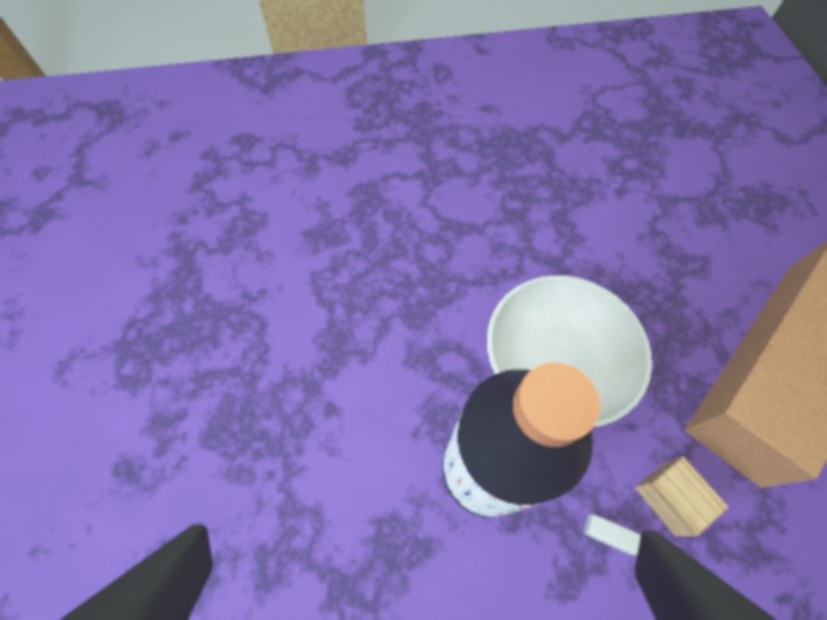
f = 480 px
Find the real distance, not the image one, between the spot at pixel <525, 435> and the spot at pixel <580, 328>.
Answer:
8.7 inches.
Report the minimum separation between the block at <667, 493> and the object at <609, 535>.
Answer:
0.7 inches.
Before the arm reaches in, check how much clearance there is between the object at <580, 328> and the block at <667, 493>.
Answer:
1.7 inches.
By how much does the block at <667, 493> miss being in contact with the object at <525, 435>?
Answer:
2.9 inches.
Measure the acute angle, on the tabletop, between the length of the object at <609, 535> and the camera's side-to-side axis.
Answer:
23 deg.
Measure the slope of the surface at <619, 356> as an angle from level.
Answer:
39 deg.
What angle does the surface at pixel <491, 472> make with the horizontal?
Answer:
63 deg.
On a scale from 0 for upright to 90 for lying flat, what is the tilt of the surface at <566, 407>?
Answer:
90 deg.
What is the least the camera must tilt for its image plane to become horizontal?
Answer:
26 deg.
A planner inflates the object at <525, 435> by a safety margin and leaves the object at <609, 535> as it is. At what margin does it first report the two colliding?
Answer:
1.7 inches.
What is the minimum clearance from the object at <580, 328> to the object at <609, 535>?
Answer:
2.3 inches.
